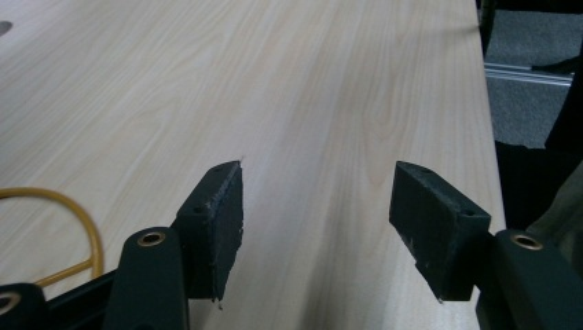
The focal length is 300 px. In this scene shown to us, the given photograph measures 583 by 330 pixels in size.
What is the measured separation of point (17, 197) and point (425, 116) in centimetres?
27.9

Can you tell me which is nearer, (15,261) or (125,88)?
(15,261)

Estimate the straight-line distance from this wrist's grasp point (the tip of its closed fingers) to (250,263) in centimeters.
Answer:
6.9

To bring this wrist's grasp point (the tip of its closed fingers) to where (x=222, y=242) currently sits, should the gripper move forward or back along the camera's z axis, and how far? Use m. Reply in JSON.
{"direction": "back", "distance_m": 0.034}

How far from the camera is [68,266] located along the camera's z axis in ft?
0.529

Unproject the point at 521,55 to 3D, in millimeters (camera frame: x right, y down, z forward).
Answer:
(971, -456, 1236)

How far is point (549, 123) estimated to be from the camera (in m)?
1.014

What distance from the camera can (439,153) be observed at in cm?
18.8

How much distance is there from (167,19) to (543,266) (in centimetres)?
36.5

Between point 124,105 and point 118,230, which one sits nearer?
point 118,230

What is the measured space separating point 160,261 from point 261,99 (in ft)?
0.604

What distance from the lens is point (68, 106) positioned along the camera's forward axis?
0.800 feet

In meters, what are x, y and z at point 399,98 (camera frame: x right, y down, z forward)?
(0.081, -0.049, 0.221)

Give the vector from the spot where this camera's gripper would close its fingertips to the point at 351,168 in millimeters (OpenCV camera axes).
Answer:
(28, -4, 74)

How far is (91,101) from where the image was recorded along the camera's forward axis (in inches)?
9.67

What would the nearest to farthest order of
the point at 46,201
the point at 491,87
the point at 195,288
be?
the point at 195,288 → the point at 46,201 → the point at 491,87

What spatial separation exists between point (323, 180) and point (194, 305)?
3.82 inches

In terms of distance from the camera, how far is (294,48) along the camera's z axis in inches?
10.58

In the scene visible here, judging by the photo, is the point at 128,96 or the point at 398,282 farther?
the point at 128,96

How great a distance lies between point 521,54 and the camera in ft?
4.067

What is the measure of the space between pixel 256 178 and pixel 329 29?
0.178 metres

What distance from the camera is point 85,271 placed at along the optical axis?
0.159 metres

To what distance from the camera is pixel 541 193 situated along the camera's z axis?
11.00 inches

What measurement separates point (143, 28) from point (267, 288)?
30.1 centimetres

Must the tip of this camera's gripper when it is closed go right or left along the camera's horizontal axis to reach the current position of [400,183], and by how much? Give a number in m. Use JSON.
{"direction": "right", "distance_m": 0.025}

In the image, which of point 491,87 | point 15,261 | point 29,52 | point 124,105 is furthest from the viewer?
point 491,87

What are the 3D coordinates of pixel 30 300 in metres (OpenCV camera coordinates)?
(-0.047, 0.024, 0.053)
